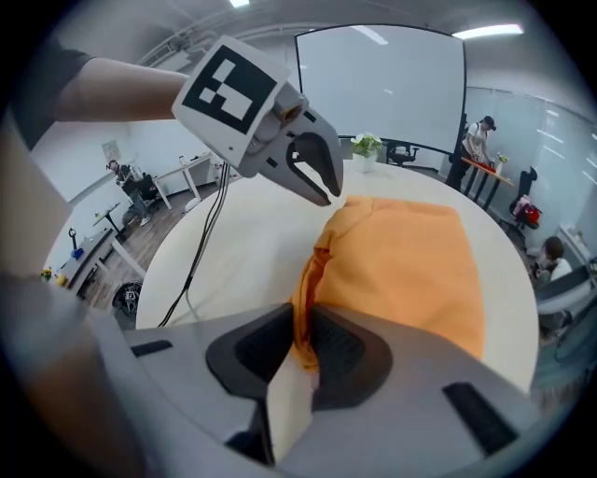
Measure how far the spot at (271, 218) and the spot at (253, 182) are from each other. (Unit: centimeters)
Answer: around 27.9 centimeters
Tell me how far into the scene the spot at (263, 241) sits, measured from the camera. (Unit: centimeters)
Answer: around 21.6 centimeters
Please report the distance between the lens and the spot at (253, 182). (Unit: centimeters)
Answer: around 46.2 centimeters
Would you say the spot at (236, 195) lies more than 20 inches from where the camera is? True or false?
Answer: false
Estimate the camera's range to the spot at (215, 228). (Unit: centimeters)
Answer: around 26.3 centimeters
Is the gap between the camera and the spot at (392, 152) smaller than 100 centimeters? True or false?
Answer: false
